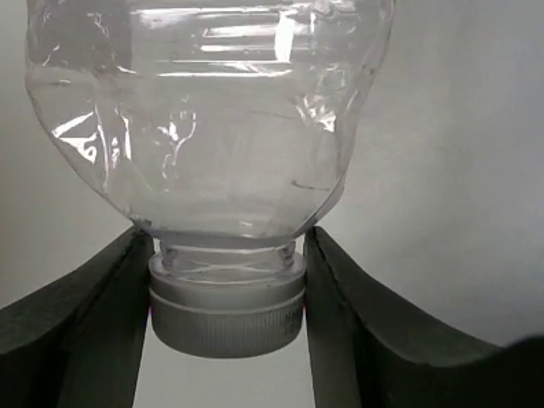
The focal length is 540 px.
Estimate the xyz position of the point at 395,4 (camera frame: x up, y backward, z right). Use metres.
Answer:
(0.105, -0.282, 0.065)

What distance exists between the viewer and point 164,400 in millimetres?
320

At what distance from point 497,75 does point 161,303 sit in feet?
0.697

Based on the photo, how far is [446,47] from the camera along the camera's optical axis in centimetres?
27.3

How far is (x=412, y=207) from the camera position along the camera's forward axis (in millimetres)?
277

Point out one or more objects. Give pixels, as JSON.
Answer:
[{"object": "ribbed clear bottle", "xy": [211, 47]}]

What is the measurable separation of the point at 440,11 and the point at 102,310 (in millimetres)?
244

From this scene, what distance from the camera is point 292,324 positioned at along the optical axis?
5.24 inches

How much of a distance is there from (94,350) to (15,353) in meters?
0.029

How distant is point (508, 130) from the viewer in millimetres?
263

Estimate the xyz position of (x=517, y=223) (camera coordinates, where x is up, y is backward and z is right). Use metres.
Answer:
(-0.009, -0.261, 0.117)

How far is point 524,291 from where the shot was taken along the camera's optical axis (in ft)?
0.854

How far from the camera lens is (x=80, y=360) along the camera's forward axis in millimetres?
84

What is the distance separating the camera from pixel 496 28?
266 millimetres

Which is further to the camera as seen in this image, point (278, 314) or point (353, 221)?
point (353, 221)

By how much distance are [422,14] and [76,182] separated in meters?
0.231

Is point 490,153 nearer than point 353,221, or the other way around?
point 490,153

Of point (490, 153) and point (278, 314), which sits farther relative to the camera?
point (490, 153)
